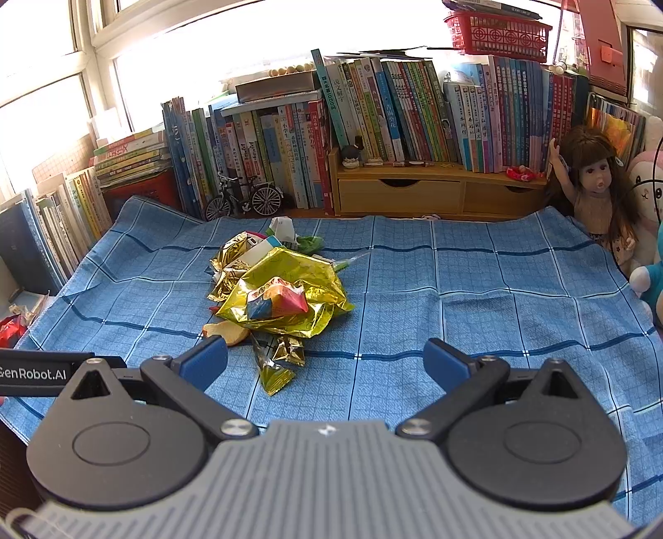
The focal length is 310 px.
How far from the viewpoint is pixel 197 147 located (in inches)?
22.96

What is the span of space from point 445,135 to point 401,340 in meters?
0.416

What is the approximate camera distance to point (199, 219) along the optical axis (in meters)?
0.651

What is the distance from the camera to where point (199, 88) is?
0.699m

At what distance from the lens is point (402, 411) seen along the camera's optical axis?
0.287 m

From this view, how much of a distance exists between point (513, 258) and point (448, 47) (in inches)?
17.11

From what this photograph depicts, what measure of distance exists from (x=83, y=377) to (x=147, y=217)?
65.4 centimetres

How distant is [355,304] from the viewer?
411 mm

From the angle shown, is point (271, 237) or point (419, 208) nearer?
point (271, 237)

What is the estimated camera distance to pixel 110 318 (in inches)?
17.16

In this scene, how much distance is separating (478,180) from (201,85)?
2.414 ft

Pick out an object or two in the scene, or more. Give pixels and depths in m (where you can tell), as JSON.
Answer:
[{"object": "blue checked cloth", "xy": [456, 299], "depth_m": 0.389}, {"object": "doll", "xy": [597, 191]}, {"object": "apple slice", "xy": [226, 332]}, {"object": "model bicycle", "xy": [245, 199], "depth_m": 0.649}, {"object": "crumpled yellow foil bag", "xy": [286, 270], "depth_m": 0.401}, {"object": "small gold wrapper", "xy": [276, 373], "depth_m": 0.325}]

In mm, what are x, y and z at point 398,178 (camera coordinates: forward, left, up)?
(551, -128, 163)

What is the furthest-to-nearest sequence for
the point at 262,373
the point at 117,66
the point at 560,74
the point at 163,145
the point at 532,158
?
the point at 117,66, the point at 163,145, the point at 532,158, the point at 560,74, the point at 262,373

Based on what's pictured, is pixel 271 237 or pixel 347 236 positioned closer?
pixel 271 237

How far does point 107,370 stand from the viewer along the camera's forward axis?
0.228 ft

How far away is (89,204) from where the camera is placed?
0.574 metres

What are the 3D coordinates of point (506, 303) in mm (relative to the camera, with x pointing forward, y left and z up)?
(364, -236, -50)
